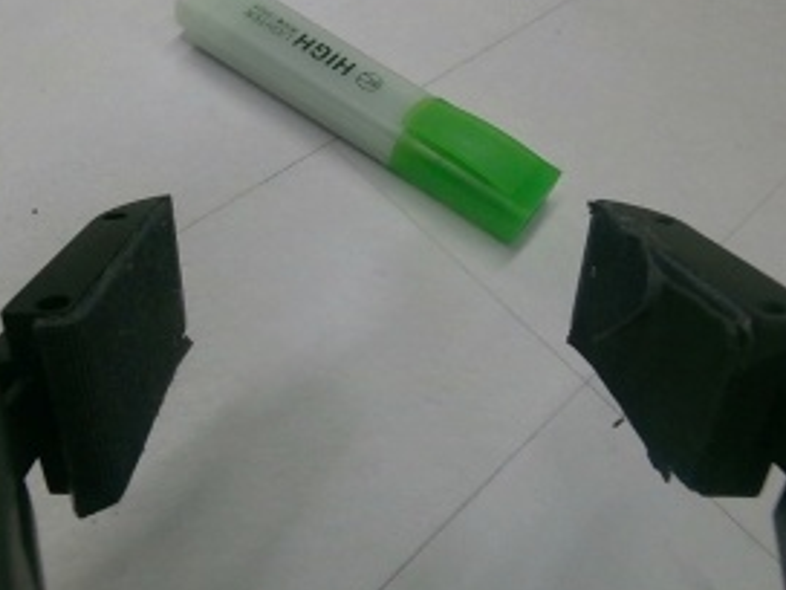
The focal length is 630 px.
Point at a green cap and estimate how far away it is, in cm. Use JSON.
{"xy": [466, 163], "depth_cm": 15.9}
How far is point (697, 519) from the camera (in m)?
0.133
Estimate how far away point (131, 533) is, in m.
0.122
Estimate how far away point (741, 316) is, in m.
0.073
